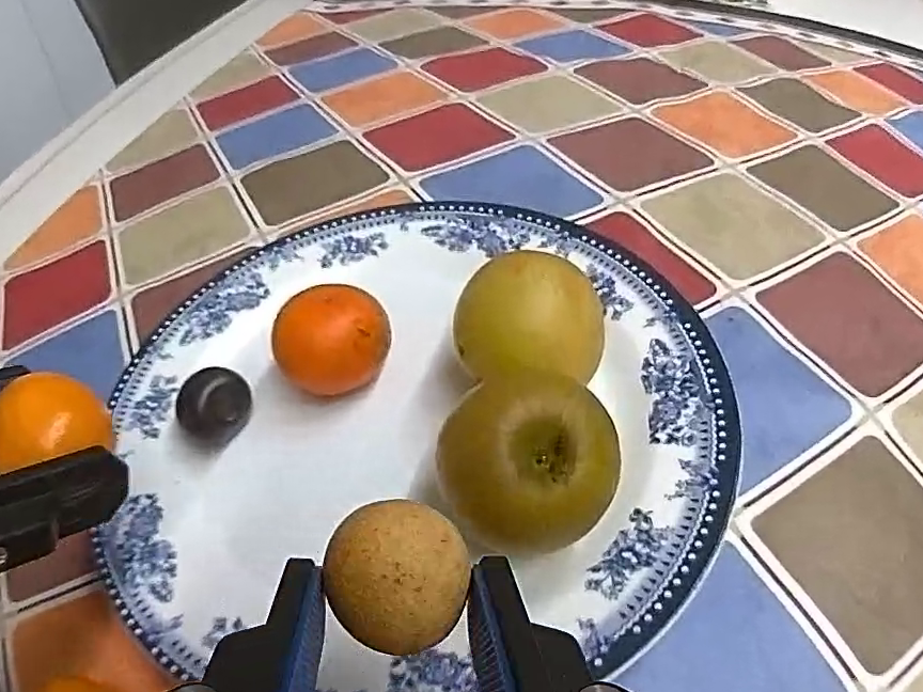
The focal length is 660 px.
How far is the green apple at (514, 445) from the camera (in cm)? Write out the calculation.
True size ≈ 4.6 cm
Edge pixels: (465, 396), (594, 525)
Apparent size = √((594 − 465)² + (525 − 396)²) = 182 px
Distance from the camera = focal length × true size / apparent size = 660 × 4.6 / 182 = 16.7 cm
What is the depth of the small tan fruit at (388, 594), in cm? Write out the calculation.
True size ≈ 2.8 cm
Edge pixels: (371, 648), (419, 504)
Apparent size = √((419 − 371)² + (648 − 504)²) = 152 px
Distance from the camera = focal length × true size / apparent size = 660 × 2.8 / 152 = 12.2 cm
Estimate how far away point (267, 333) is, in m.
0.252
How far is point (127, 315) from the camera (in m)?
0.287
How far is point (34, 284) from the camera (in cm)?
32.3
